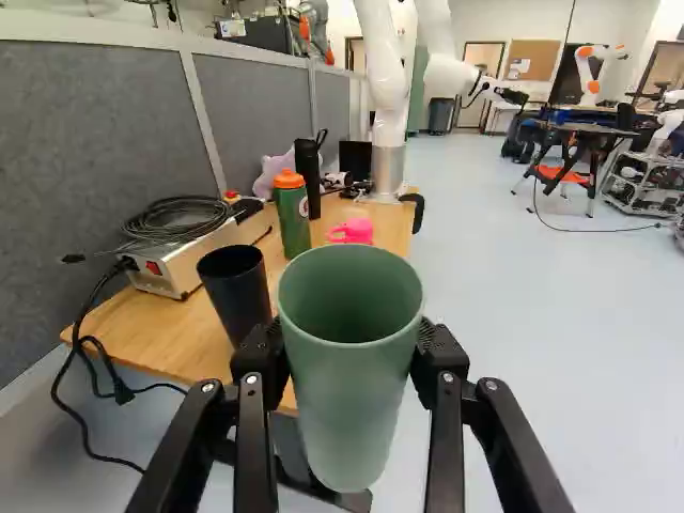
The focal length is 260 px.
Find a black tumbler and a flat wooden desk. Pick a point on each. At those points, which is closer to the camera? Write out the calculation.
Black tumbler: pixel (238, 290), depth ≈ 33.6 cm
Flat wooden desk: pixel (160, 330), depth ≈ 46.4 cm
Depths: 33.6 < 46.4
Closer: black tumbler
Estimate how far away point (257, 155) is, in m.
1.011
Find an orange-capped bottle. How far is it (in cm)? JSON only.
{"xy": [292, 218], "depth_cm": 59.7}
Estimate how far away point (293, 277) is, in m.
0.142
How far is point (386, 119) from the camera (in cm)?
89.3
